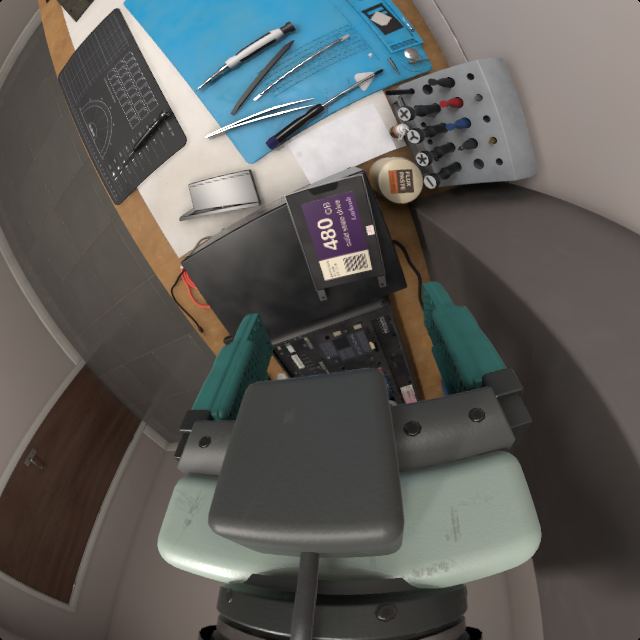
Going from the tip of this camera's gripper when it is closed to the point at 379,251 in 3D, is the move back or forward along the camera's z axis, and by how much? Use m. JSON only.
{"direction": "forward", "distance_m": 0.092}

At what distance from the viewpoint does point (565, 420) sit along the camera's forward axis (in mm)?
90

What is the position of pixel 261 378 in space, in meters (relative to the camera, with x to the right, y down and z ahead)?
(-0.032, 0.032, 0.143)

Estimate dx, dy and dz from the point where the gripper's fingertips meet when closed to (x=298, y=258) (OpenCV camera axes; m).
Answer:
(-0.035, -0.060, 0.107)

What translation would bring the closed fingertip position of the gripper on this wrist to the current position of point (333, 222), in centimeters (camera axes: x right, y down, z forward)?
(-0.1, -8.7, 7.8)

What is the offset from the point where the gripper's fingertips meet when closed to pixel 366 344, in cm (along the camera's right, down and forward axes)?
(6.6, 4.3, 30.3)

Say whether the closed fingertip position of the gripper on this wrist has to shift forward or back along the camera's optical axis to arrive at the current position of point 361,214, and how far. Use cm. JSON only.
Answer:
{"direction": "forward", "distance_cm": 7.2}

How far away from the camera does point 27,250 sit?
3.788 feet

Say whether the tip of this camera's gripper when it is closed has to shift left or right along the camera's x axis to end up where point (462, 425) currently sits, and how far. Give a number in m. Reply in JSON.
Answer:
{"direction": "right", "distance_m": 0.023}

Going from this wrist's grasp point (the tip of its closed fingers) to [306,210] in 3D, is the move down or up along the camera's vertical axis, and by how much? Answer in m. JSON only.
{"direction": "up", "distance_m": 0.097}

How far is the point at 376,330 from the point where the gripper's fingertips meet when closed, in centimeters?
30.2

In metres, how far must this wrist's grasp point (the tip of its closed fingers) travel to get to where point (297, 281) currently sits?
0.133

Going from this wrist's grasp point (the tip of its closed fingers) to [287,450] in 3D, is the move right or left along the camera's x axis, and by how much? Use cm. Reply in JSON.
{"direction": "left", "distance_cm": 1.9}

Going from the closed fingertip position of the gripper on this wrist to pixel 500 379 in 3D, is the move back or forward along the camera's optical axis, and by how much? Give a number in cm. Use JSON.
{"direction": "back", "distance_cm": 8.3}

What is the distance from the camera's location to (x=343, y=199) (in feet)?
0.733

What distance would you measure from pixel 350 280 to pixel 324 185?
97 mm

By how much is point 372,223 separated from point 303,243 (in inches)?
2.64

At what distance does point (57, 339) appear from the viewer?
1.518 metres

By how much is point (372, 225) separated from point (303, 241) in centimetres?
6.6

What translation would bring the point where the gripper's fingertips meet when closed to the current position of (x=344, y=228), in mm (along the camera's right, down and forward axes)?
(9, -83, 81)
